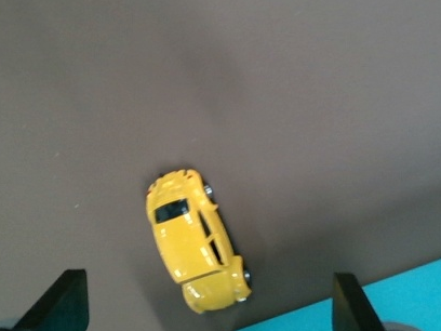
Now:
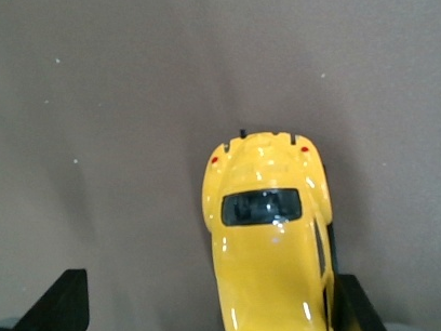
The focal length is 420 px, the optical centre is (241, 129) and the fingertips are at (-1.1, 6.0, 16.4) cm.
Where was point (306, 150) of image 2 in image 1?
[191, 176]
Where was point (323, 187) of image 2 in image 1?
[203, 193]
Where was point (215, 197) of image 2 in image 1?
[151, 211]
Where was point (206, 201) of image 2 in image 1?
[148, 213]
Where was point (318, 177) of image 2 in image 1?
[199, 188]
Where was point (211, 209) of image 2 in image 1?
[150, 216]
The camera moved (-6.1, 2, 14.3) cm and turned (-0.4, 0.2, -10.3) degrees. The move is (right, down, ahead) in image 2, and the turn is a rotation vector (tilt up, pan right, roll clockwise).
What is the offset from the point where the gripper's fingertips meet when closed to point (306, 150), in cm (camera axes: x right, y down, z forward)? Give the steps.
In image 1: (191, 176)
Lens distortion: small
With the camera's turn undone = (191, 176) rotated by (0.4, -0.2, 10.3) degrees = (182, 163)
Parallax in x = 182 - 306 = -124 px
Pixels from centre = 182 - 241 = -59 px
Depth = (focal length × move right - pixels from centre × move ahead) / parallax = (420 × (-6.1) - (-59) × 14.3) / (-124) = (-2562 - (-843.7)) / (-124) = -1718.3 / (-124) = 13.9 cm
Right of the camera = (x - centre x) × depth / focal length = (306 - 241) × 13.9 / 420 = 2.2 cm
Down from the camera = (y - centre y) × depth / focal length = (150 - 129) × 13.9 / 420 = 0.7 cm
Offset = (right, down, depth) - fingertips = (2.2, 0.7, 13.9) - (-1.1, 6.0, 16.4) = (3.3, -5.3, -2.5) cm
Is that point where the fingertips would close? no
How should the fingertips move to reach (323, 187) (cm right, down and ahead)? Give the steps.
In image 1: (203, 193)
Lens distortion: small
With the camera's turn undone = (203, 193) rotated by (0.4, -0.2, 10.3) degrees = (191, 182)
Parallax in x = 191 - 323 = -132 px
Pixels from centre = 191 - 241 = -50 px
Depth = (focal length × move right - pixels from centre × move ahead) / parallax = (420 × (-6.1) - (-50) × 14.3) / (-132) = (-2562 - (-715)) / (-132) = -1847 / (-132) = 14.0 cm
Right of the camera = (x - centre x) × depth / focal length = (323 - 241) × 14.0 / 420 = 2.7 cm
Down from the camera = (y - centre y) × depth / focal length = (187 - 129) × 14.0 / 420 = 1.9 cm
Offset = (right, down, depth) - fingertips = (2.7, 1.9, 14.0) - (-1.1, 6.0, 16.4) = (3.8, -4.1, -2.4) cm
Is that point where the fingertips would close? no
